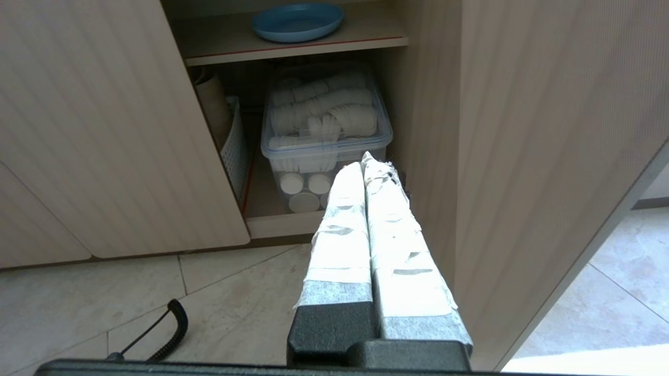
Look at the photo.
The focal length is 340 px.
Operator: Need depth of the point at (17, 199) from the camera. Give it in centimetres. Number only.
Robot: 70.8
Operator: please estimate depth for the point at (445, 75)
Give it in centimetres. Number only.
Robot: 48.9
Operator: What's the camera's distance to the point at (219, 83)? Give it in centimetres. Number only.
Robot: 87.9
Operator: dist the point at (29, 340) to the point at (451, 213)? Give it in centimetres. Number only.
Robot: 99.0
